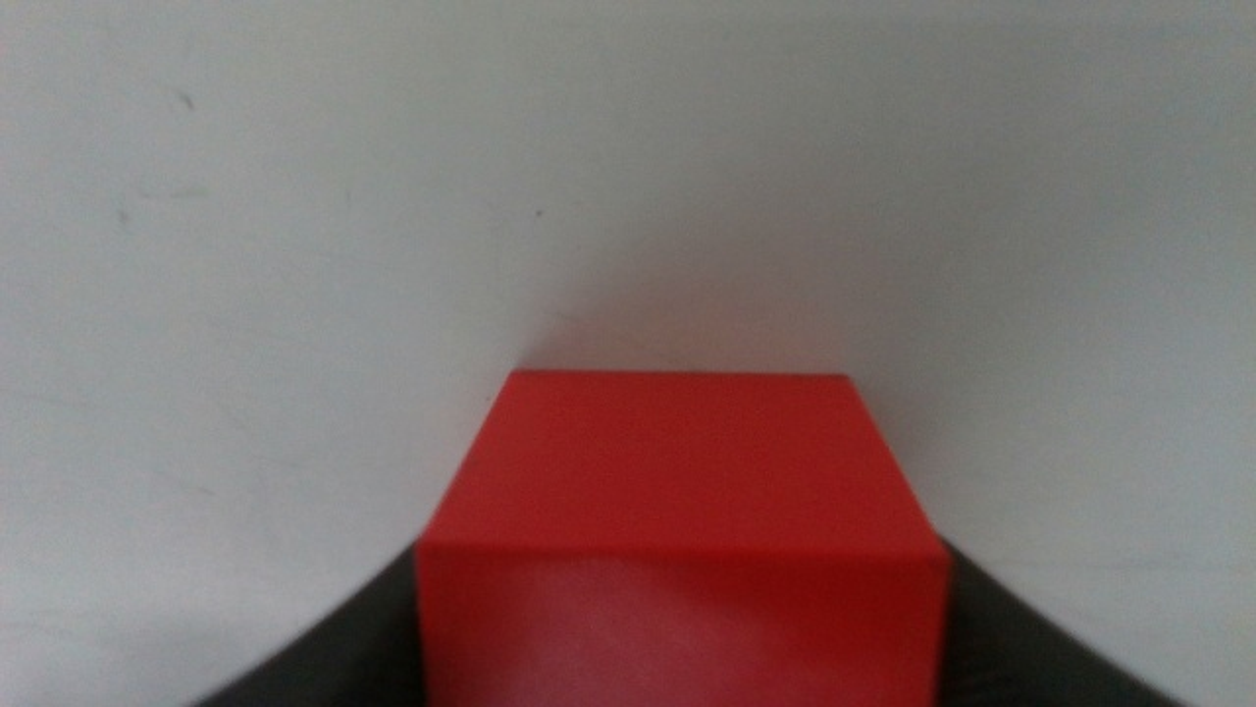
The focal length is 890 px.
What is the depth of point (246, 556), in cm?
14.7
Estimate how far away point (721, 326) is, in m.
0.132
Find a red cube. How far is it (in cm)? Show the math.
Location: (678, 519)
Edges: (420, 539), (937, 539)
Size in the image = 937 - 420 = 517 px
Real size ≈ 5.3 cm
Distance from the camera = focal length * real size / size in the image = 890 * 5.3 / 517 = 9.1 cm
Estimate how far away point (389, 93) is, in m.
0.120
